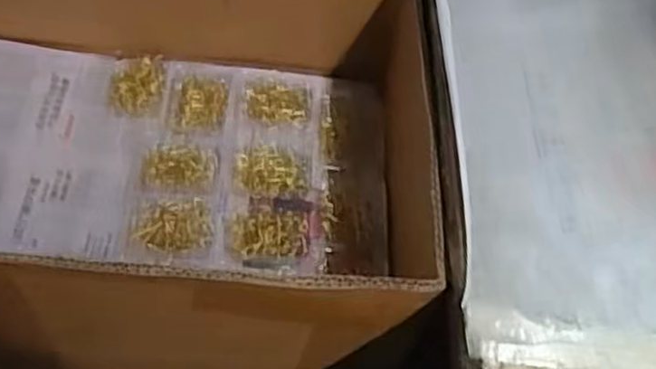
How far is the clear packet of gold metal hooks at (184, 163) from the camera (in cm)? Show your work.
Edges: (141, 166), (218, 166)
Physical span ≈ 7.0 cm
Span in pixels = 218 − 141 = 77 px
Focal length ≈ 710 px
Distance = focal length × physical span ÷ span in pixels = 710 × 7.0 ÷ 77 = 64.5 cm
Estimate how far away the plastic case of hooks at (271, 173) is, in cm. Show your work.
Edges: (234, 170), (306, 170)
Physical span ≈ 6.6 cm
Span in pixels = 306 − 234 = 72 px
Distance = focal length × physical span ÷ span in pixels = 710 × 6.6 ÷ 72 = 65.1 cm
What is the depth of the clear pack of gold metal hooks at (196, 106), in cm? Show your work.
Edges: (174, 102), (227, 102)
Physical span ≈ 5.2 cm
Span in pixels = 227 − 174 = 53 px
Distance = focal length × physical span ÷ span in pixels = 710 × 5.2 ÷ 53 = 69.7 cm
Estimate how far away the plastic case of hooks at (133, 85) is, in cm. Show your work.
Edges: (136, 57), (136, 115)
Physical span ≈ 5.8 cm
Span in pixels = 115 − 57 = 58 px
Distance = focal length × physical span ÷ span in pixels = 710 × 5.8 ÷ 58 = 71.0 cm
